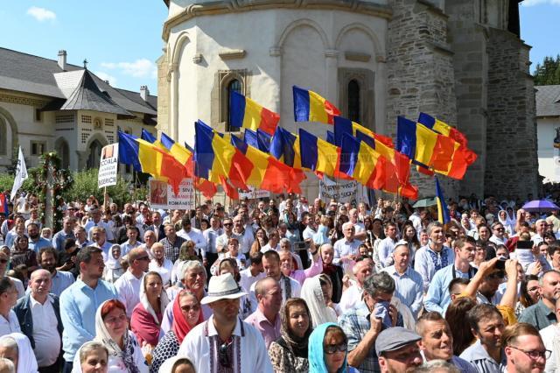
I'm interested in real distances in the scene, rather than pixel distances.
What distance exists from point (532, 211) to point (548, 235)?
917 centimetres

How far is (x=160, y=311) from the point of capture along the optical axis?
629 cm

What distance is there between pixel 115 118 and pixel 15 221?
39.8 meters

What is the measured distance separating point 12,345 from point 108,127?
4761 centimetres

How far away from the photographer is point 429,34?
2508 centimetres

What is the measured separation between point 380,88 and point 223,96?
19.6ft

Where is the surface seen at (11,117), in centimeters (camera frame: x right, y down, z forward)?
(-1869, -479, 4656)

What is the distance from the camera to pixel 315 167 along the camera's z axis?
1652cm

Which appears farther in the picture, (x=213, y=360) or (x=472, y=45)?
(x=472, y=45)

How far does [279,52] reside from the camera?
24.1 meters

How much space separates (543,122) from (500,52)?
30.5 m

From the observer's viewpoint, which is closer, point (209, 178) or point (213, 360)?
point (213, 360)

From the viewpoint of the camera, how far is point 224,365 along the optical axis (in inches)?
182

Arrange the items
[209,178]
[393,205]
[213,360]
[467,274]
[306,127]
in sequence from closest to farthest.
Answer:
[213,360] → [467,274] → [209,178] → [393,205] → [306,127]

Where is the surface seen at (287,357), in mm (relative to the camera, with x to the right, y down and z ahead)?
(54, 1234, 4820)

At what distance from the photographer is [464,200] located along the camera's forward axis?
2333 centimetres

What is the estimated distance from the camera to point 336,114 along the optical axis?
18062 mm

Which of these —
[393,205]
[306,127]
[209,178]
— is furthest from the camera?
[306,127]

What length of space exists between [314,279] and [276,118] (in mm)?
12715

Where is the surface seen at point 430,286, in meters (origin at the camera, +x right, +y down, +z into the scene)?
(1.64, 1.09, 7.30)

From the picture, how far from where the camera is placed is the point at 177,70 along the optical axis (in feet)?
87.3

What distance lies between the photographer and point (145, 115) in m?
57.6

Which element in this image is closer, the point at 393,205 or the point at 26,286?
the point at 26,286
